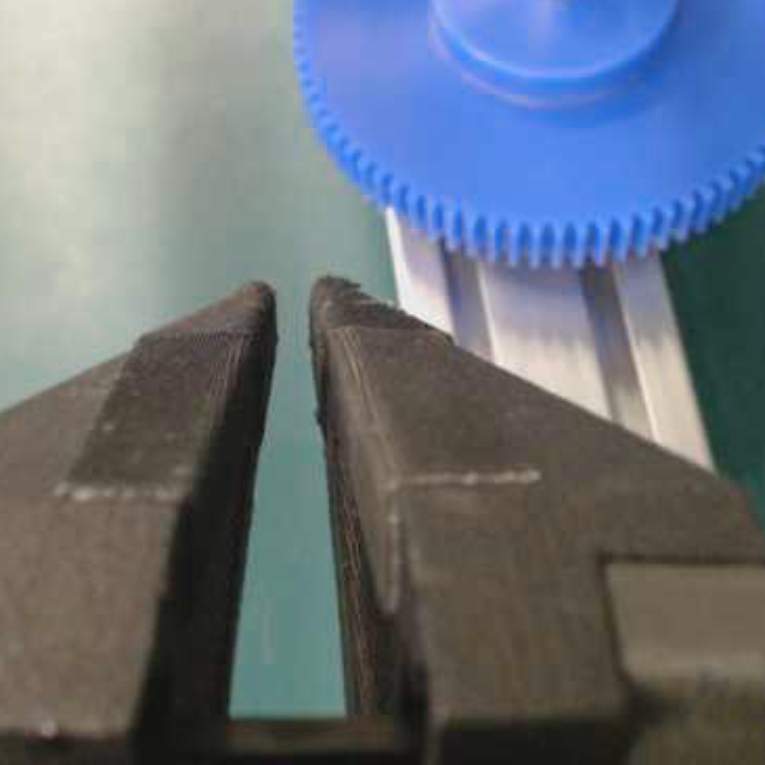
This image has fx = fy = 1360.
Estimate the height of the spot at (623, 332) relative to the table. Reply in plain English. Its height is 2.3 centimeters.
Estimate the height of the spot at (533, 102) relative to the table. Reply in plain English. Its height is 5.2 centimeters.
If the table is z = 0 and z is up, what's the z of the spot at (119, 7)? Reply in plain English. It's 0.0 centimeters up.
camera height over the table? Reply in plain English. The camera is at 29.7 centimeters.
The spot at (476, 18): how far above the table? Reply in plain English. It's 6.0 centimeters up.
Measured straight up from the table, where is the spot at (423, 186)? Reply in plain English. Its height is 5.0 centimeters.
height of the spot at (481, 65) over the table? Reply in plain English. It's 5.8 centimeters up.
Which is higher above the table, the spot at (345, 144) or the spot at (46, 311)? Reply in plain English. It's the spot at (345, 144).
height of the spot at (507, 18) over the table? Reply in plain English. Its height is 6.0 centimeters.
